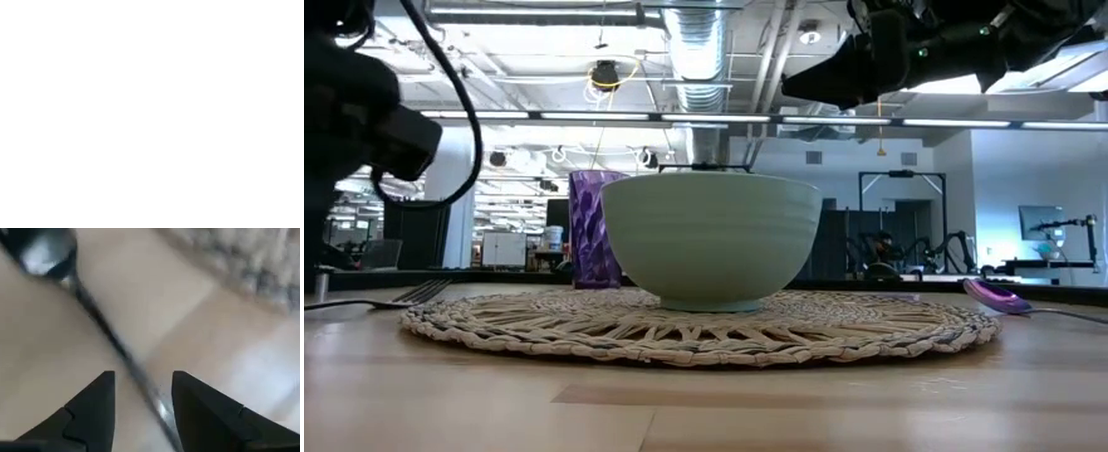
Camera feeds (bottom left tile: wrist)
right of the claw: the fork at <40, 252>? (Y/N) N.
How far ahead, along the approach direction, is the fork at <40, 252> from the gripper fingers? Approximately 2.1 centimeters.
